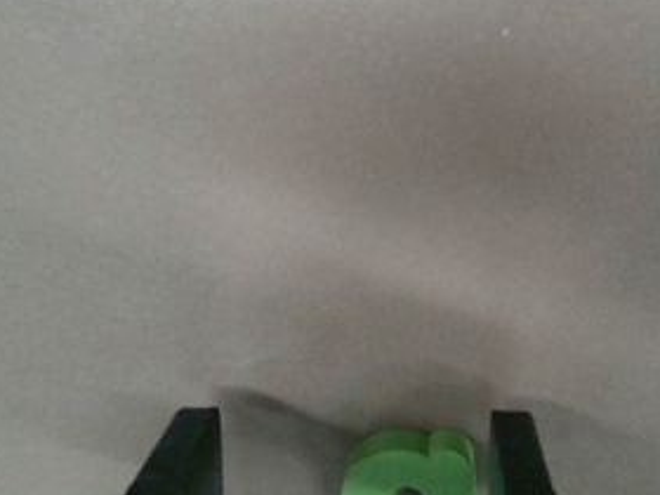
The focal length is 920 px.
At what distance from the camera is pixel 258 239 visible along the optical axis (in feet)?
0.534

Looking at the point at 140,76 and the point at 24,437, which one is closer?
the point at 140,76

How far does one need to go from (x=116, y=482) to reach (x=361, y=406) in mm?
50

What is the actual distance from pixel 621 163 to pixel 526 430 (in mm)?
47

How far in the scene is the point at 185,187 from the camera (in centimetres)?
16.2

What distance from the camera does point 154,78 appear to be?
15.7 cm

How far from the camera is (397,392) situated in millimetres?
167

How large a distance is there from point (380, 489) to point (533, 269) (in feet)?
0.154

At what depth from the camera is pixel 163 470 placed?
0.143 m

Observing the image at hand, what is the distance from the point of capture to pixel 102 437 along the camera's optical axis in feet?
0.587

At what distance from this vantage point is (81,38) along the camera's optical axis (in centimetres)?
15.7

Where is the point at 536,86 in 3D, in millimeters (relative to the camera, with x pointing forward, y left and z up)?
(148, -34, 27)

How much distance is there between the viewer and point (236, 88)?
0.156m

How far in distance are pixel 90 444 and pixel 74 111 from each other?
63 millimetres

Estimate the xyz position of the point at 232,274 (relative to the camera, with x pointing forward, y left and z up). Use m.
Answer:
(0.166, 0.017, -0.004)

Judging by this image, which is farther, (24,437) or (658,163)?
(24,437)

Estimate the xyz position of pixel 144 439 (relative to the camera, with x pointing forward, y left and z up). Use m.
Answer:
(0.178, 0.034, -0.035)

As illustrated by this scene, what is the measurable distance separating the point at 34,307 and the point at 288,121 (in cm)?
5.9

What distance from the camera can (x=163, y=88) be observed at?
0.158 meters

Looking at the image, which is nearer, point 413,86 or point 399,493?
point 413,86
